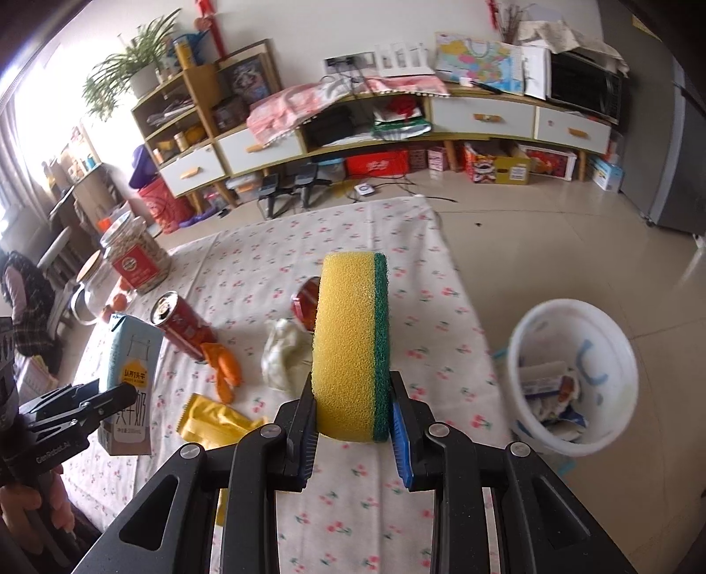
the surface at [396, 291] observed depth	306 mm
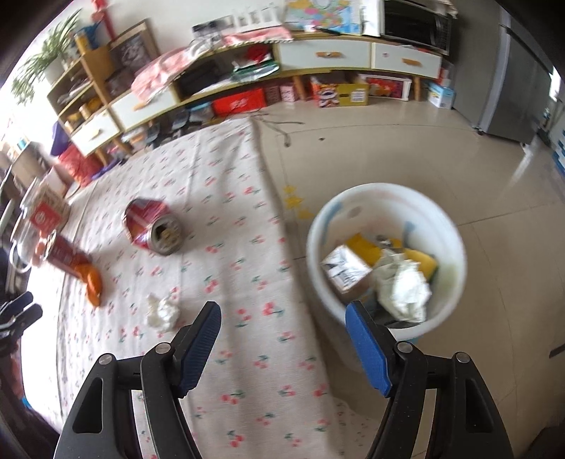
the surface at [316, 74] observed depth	855 mm
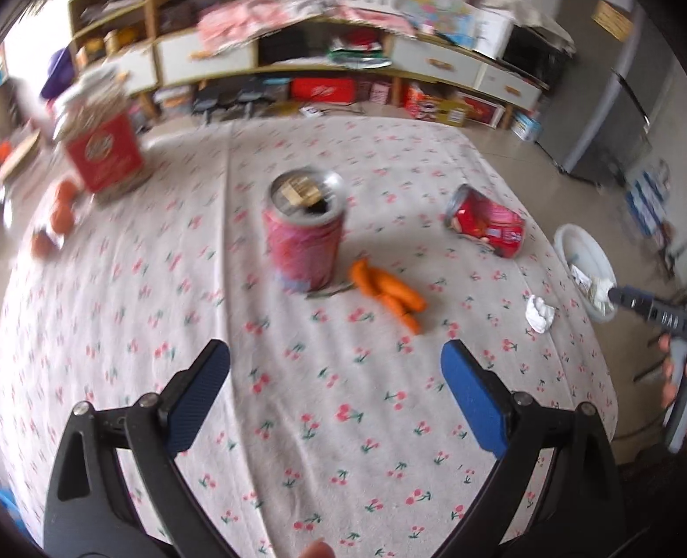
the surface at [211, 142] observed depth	280 mm
